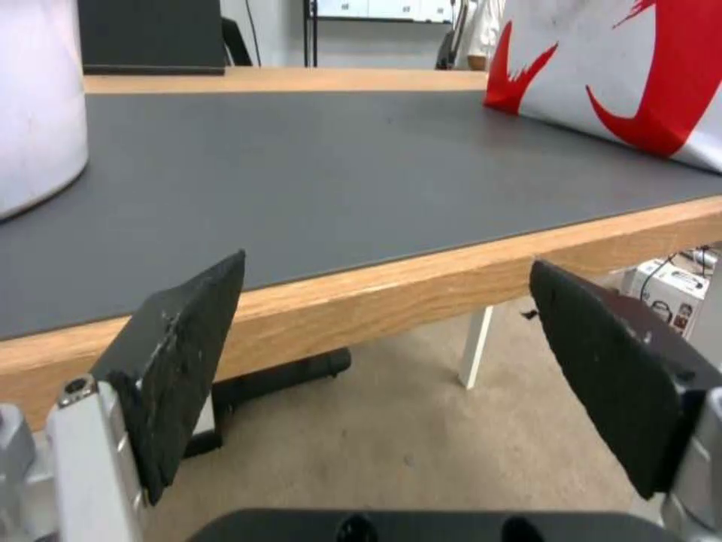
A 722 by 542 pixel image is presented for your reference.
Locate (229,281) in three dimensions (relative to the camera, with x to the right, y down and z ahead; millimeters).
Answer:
(-41, 2, 114)

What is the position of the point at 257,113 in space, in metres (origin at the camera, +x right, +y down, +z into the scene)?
(-0.112, -0.130, 0.397)

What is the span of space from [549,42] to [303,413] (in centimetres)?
97.6

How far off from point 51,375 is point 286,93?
1.381 feet

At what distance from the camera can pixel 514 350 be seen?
140.8 cm

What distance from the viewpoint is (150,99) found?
42.1 cm

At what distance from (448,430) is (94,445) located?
1.150 meters

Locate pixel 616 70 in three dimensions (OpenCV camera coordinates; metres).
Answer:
(0.251, -0.148, 0.354)

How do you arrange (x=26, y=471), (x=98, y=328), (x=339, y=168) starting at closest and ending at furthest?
1. (x=26, y=471)
2. (x=98, y=328)
3. (x=339, y=168)

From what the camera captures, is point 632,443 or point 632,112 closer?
point 632,443

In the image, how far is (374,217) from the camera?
22.4 cm

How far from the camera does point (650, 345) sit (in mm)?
81

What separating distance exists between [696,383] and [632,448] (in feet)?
0.059

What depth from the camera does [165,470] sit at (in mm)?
83

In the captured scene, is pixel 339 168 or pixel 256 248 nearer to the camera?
pixel 256 248

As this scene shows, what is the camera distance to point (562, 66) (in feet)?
1.318

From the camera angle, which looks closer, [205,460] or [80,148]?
[80,148]

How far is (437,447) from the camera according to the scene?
1067mm

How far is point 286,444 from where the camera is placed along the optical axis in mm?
1050

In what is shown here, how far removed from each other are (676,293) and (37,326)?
5.988 ft

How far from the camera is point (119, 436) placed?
71 millimetres

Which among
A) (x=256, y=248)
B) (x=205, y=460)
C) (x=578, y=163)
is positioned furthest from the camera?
(x=205, y=460)

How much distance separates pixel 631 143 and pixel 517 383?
102.0 cm
